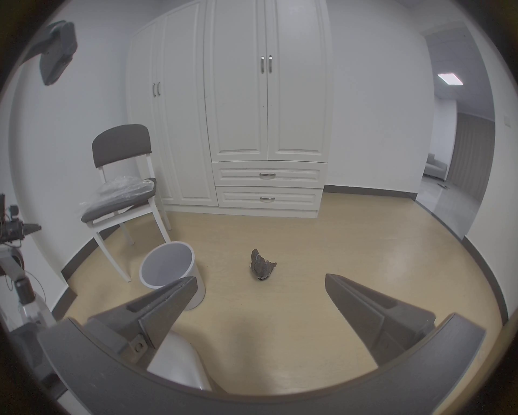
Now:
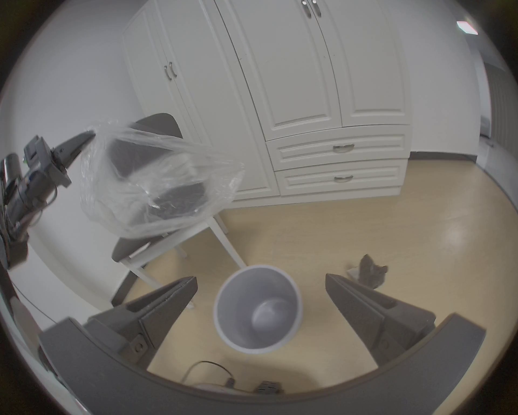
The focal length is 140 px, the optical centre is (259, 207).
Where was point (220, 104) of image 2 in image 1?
[184, 127]
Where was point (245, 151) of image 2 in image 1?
[195, 167]
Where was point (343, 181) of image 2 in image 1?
[267, 201]
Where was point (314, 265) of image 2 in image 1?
[227, 259]
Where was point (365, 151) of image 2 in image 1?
[284, 180]
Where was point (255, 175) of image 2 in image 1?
[200, 186]
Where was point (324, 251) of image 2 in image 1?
[238, 250]
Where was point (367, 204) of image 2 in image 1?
[285, 222]
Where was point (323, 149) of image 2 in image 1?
[252, 174]
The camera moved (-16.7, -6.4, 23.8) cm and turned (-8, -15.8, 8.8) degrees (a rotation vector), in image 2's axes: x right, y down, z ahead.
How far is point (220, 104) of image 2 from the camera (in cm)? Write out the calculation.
Match in image 1: (184, 127)
Lens distortion: too large to triangulate
Estimated depth ≈ 63.0 cm
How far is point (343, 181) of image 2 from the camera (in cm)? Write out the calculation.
Match in image 1: (267, 201)
Lens distortion: too large to triangulate
Estimated depth ≈ 73.4 cm
